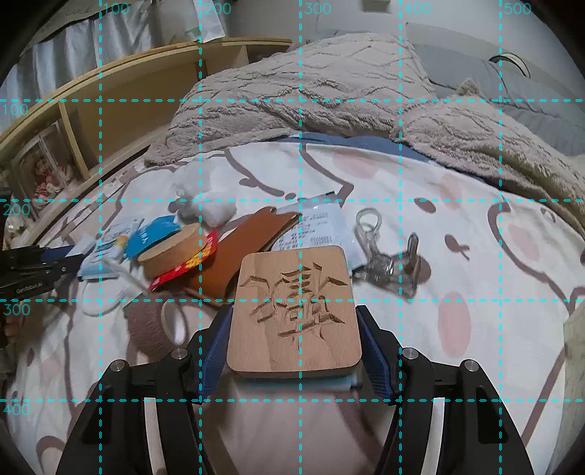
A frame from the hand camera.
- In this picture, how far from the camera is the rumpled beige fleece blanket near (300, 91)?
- 0.366 m
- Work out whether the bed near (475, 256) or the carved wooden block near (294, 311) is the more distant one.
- the bed
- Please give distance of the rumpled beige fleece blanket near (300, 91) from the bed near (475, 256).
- 0.413 m
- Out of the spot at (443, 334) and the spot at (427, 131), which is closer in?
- the spot at (443, 334)
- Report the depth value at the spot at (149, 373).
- 0.063 m
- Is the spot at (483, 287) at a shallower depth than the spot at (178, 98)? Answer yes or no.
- yes
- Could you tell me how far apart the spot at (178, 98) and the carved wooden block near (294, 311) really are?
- 1.020 m
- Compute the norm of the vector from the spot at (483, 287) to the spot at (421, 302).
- 0.060 m
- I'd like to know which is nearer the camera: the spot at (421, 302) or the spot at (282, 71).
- the spot at (421, 302)
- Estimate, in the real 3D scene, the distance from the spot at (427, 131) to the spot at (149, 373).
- 0.413 m
